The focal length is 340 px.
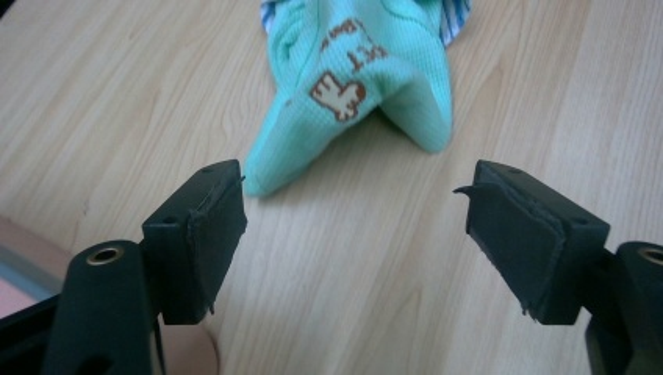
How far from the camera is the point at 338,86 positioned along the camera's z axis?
153mm

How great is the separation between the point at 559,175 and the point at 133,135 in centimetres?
28.6

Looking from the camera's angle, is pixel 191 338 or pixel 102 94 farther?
pixel 102 94

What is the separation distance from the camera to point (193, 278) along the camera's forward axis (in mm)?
72

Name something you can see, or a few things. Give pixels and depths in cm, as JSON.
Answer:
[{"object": "sock", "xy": [355, 86], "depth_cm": 15.3}]

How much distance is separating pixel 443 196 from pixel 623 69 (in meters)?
0.127

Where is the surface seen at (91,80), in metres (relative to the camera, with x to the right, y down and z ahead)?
(-0.207, -0.093, 0.290)

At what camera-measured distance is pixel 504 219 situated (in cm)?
8.8

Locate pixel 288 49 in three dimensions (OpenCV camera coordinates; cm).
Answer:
(-3.0, -9.5, 23.3)

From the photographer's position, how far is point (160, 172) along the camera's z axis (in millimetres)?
240

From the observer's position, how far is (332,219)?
20.0 cm

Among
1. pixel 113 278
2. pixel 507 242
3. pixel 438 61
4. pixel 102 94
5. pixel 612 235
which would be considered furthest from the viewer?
pixel 102 94

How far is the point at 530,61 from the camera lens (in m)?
0.207

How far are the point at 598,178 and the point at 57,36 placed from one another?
17.69 inches

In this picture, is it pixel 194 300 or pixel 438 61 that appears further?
pixel 438 61

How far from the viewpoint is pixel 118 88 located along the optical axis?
0.916ft

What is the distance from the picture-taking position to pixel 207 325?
195mm

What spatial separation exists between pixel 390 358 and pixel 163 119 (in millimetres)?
226
